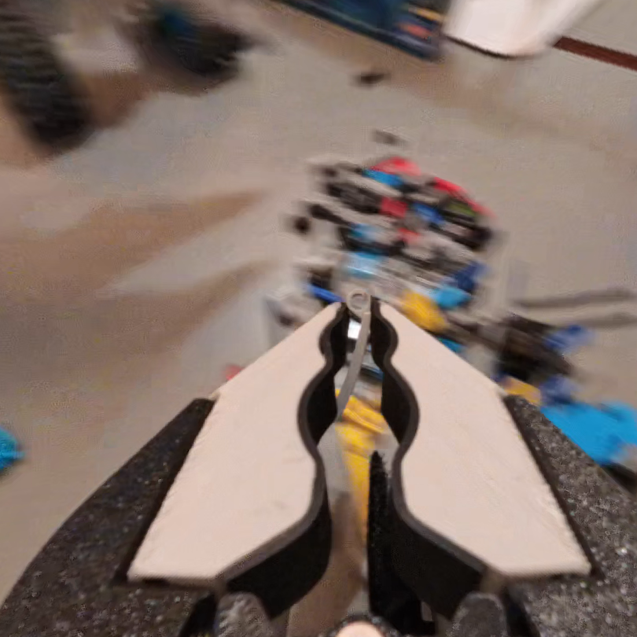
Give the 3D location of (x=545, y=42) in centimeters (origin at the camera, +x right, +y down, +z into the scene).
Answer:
(17.9, -21.3, 36.6)

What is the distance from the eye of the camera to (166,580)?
6.3cm

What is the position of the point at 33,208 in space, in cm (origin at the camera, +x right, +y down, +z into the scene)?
(-16.1, -6.0, 29.2)

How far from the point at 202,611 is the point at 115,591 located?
12 millimetres

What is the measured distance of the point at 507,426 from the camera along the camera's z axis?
0.083 metres

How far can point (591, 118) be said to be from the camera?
0.315 m

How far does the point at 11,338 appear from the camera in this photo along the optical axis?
0.797 ft

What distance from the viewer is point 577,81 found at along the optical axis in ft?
1.109

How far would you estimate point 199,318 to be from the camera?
0.797 ft

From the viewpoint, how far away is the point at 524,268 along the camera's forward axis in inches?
9.74

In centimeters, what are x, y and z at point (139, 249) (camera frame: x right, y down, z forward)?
(-9.6, -3.6, 27.1)

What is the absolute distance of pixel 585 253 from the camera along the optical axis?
0.821 ft

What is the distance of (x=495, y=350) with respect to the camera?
0.676 feet
